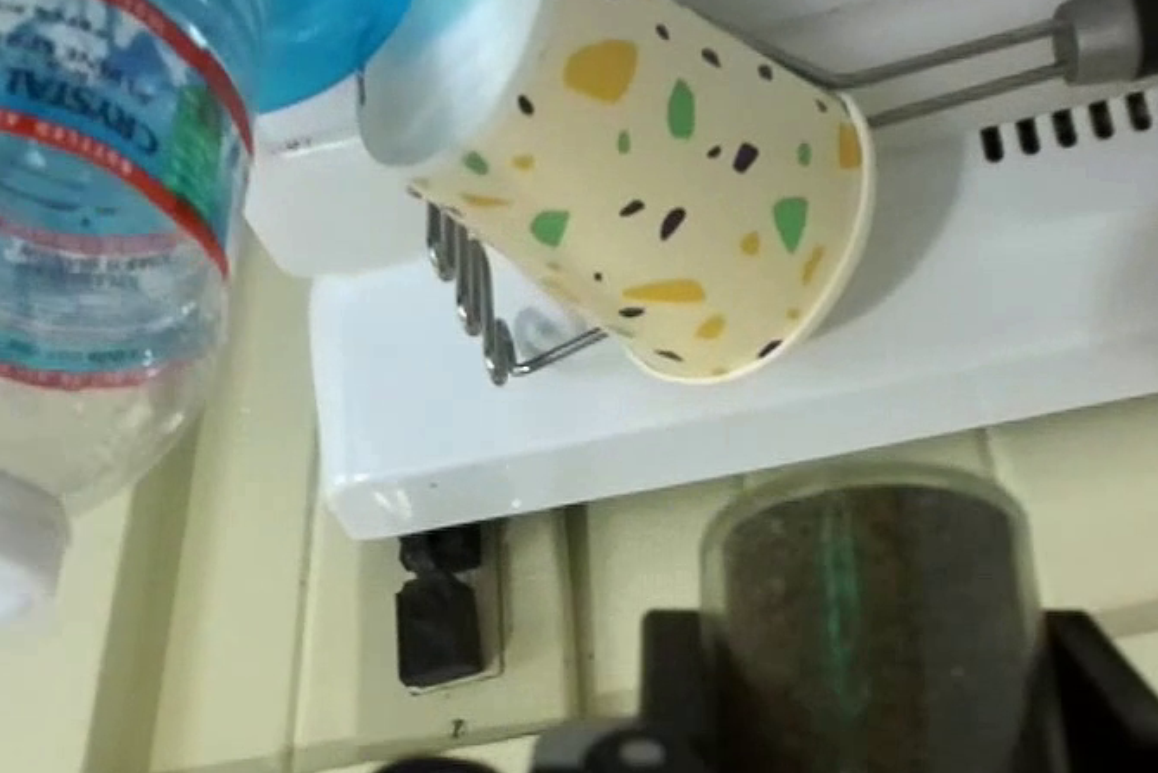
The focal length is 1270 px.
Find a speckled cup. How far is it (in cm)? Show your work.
Position in the image: (638, 156)
Endpoints: (400, 31), (840, 289)
Span in pixels = sqrt((840 - 400)**2 + (289 - 31)**2) = 510 px
Real span ~ 12.2 cm
Depth = focal length * real span / span in pixels = 1270 * 12.2 / 510 = 30.4 cm
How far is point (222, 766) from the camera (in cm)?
43.8
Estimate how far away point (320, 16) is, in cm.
27.9
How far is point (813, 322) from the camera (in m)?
0.327
